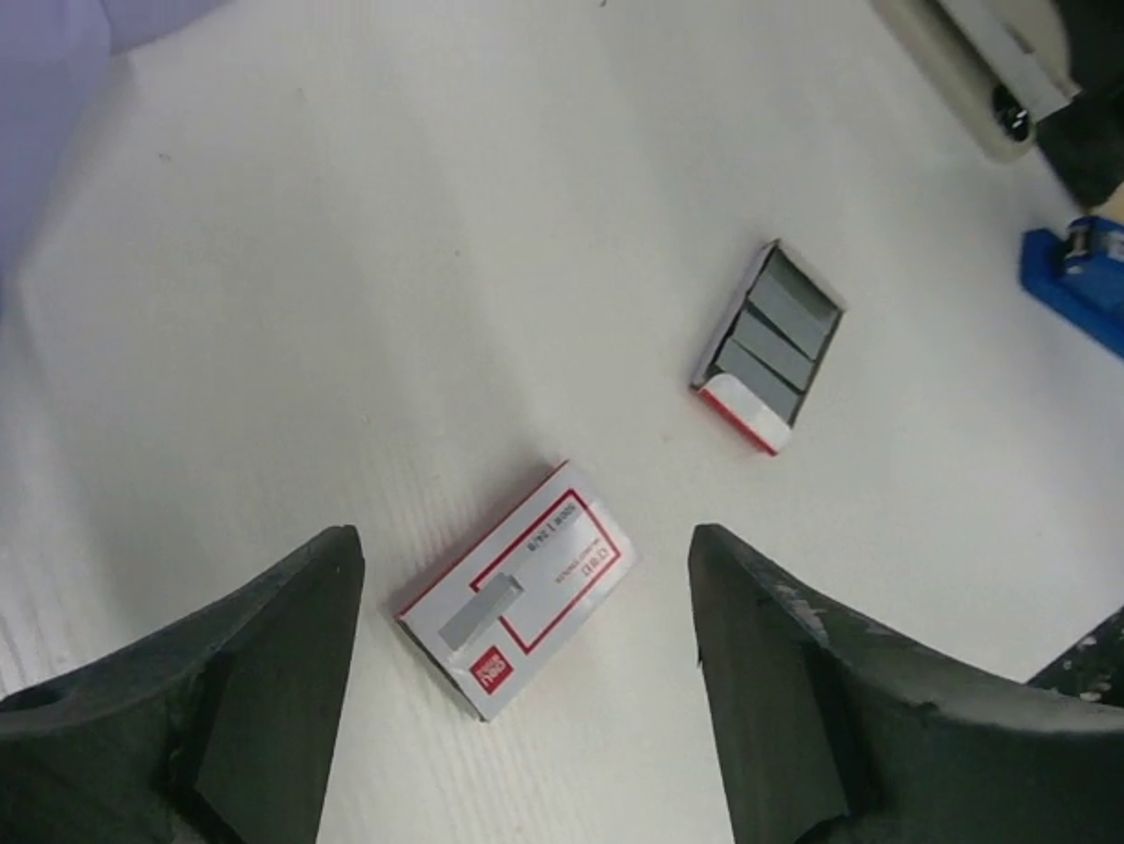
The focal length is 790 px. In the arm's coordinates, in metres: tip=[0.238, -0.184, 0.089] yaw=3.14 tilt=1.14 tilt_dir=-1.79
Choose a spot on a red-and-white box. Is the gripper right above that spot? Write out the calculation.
Red-and-white box: pixel (492, 619)
Going straight down, the gripper lands at: (401, 565)
Offset right in the picture ≈ 0.023 m
Offset up in the picture ≈ -0.015 m
Picture right, in the arm's axes = (cos(yaw), sin(yaw)) = (cos(3.14), sin(3.14)) = (-1.000, 0.002)
Picture up, in the arm's axes = (-sin(yaw), cos(yaw)) = (-0.002, -1.000)
Move = offset right × picture right + offset up × picture up = 0.023 × (-1.000, 0.002) + (-0.015) × (-0.002, -1.000) = (-0.023, 0.015) m
Target = tip + move = (0.238, -0.184) + (-0.023, 0.015) = (0.215, -0.169) m
Distance to move = √((-0.023)² + 0.015²) = 0.027 m
Lined up (within 0.02 m)? 0.027 ≥ 0.02, so no
